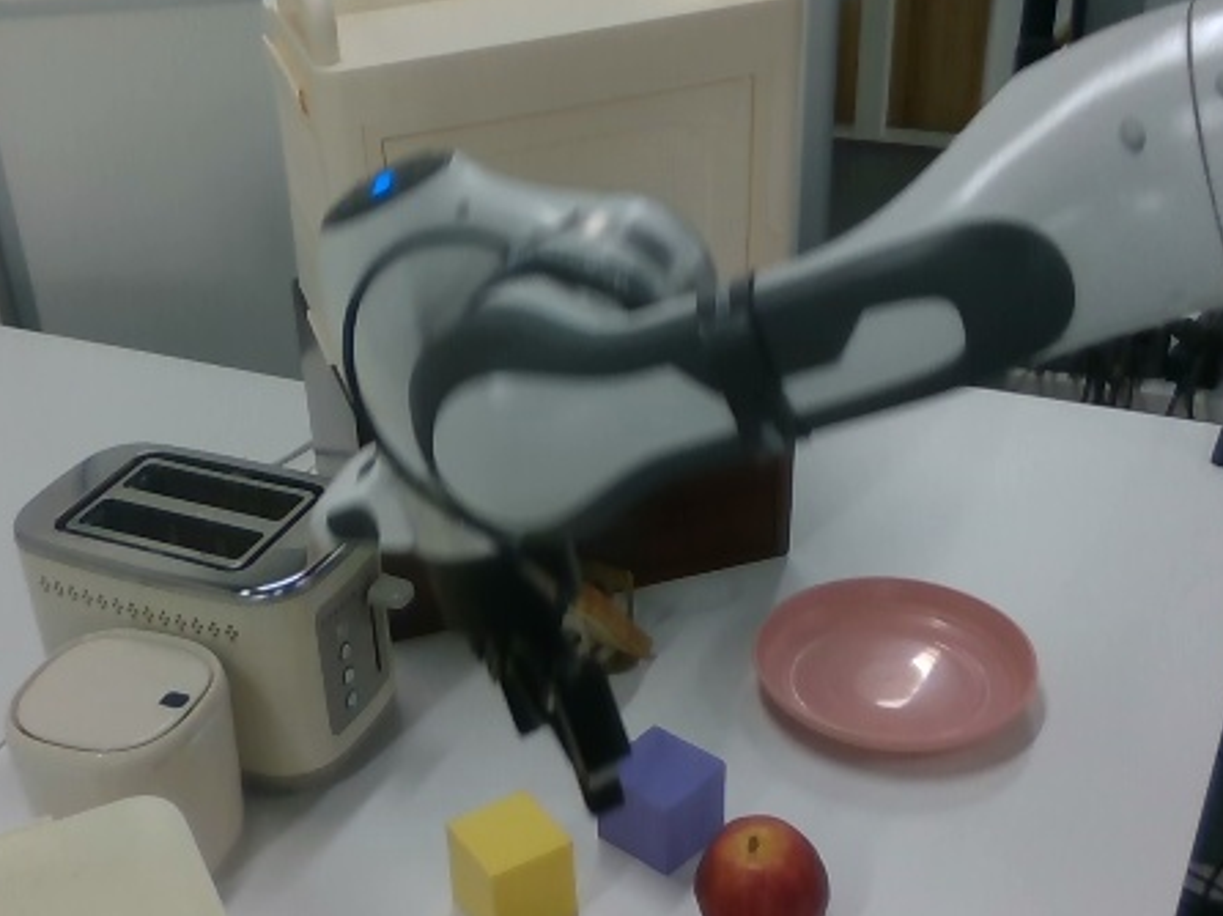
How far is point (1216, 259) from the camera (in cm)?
58.6
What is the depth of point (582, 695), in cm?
82.9
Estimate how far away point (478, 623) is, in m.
0.846
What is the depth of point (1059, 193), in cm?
58.6
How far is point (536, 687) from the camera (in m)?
0.866
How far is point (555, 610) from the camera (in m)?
0.845
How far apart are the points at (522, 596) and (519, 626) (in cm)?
1.7
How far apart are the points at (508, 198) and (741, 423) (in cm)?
17.2
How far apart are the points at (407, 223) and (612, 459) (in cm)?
15.8
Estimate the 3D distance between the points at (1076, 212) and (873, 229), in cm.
6.9
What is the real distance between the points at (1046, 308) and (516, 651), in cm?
35.7
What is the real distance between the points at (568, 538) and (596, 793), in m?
0.136
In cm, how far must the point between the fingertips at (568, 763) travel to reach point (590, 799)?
5.1
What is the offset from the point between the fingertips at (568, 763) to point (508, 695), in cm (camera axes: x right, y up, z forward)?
-3.2, 3.6, 2.2
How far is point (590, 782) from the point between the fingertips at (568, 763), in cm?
5.9
